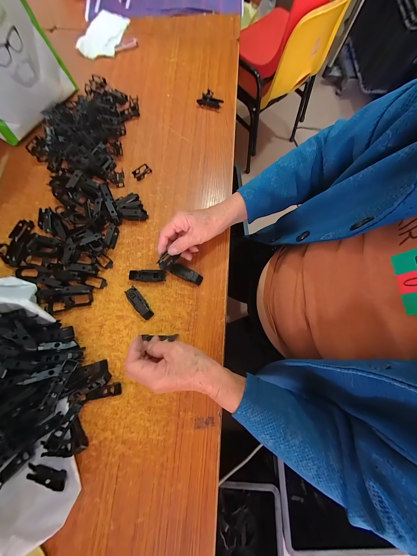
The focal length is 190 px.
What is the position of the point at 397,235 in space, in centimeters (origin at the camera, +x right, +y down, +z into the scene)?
(18.0, -4.0, 18.1)

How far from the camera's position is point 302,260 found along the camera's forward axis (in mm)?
305

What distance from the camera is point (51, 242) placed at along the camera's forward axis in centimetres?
36.1

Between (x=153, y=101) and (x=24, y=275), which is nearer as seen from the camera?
(x=24, y=275)

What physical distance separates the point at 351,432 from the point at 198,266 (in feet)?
1.03

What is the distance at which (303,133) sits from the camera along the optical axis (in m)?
1.13

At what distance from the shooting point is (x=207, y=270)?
14.77 inches

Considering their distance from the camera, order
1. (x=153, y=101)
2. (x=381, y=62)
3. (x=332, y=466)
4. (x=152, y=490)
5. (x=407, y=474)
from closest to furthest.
(x=407, y=474), (x=332, y=466), (x=152, y=490), (x=153, y=101), (x=381, y=62)

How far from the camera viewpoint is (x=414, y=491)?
0.17m

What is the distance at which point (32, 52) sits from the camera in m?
0.35

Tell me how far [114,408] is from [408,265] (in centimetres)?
42.9

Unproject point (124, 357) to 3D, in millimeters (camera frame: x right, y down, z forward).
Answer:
(-148, 140, 334)

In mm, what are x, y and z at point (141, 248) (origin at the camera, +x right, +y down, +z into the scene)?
(-135, -60, 380)

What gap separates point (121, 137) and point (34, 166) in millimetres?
201

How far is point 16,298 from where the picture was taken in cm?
30.6

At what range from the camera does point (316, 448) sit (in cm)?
22.2

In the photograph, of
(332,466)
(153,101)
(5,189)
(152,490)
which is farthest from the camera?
(153,101)

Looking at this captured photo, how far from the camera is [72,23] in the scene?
50.4cm

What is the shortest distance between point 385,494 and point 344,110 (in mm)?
1951

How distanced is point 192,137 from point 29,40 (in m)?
0.32

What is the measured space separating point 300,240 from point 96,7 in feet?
2.68

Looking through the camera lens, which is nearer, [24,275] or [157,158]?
[24,275]
